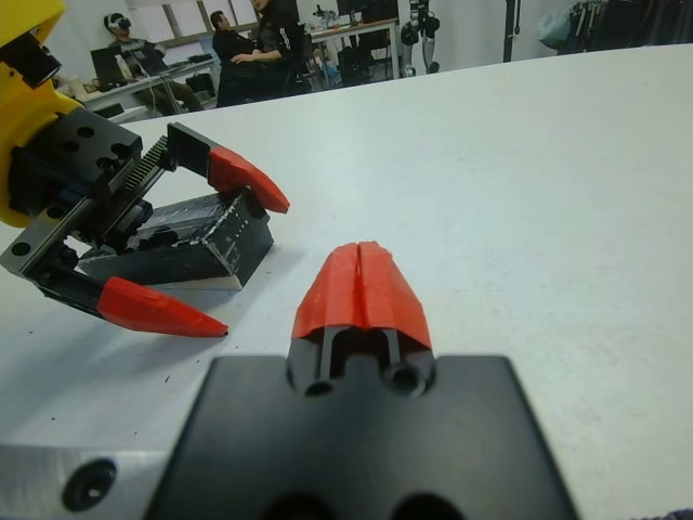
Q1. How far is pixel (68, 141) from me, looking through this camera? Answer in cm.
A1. 15cm

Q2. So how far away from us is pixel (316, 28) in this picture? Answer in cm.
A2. 263cm

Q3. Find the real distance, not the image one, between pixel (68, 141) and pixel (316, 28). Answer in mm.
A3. 3186mm

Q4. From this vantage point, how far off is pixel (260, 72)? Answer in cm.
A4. 197cm

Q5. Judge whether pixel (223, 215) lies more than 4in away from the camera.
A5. Yes

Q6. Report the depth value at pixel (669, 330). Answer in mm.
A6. 120mm

